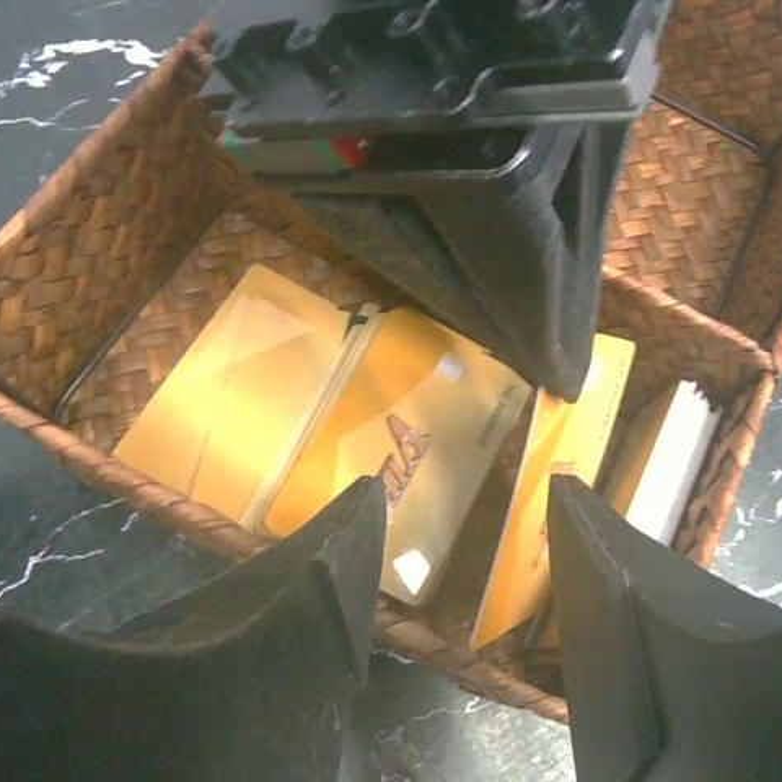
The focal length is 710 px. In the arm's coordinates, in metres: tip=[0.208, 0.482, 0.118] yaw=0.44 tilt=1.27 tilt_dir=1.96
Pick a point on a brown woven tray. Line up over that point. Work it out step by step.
Brown woven tray: pixel (75, 246)
Where the gripper would land: (407, 548)
Gap right in the picture: about -0.097 m
Gap up in the picture: about 0.073 m
Picture right, in the arm's axes = (cos(yaw), sin(yaw)) = (cos(0.44), sin(0.44)) = (0.905, 0.426)
Picture up, in the arm's axes = (-sin(yaw), cos(yaw)) = (-0.426, 0.905)
Move = gap right * picture right + gap up * picture up = -0.097 * (0.905, 0.426) + 0.073 * (-0.426, 0.905) = (-0.119, 0.025) m
Goal = tip + move = (0.208, 0.482) + (-0.119, 0.025) = (0.089, 0.507) m
Distance to move = sqrt((-0.119)^2 + 0.025^2) = 0.122 m
Lined up before moving (within 0.02 m)? 0.122 >= 0.02, so no
